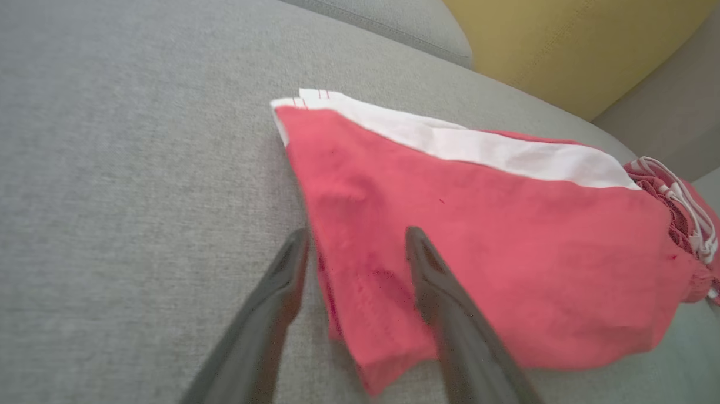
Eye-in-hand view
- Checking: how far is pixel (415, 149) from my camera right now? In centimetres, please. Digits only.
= 17.8
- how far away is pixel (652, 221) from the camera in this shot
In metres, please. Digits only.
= 0.179
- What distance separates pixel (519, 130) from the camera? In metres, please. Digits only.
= 0.298
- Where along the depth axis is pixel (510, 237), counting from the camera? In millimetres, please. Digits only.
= 166
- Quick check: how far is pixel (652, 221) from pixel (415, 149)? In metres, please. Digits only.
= 0.161
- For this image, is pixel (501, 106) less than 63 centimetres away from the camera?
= Yes
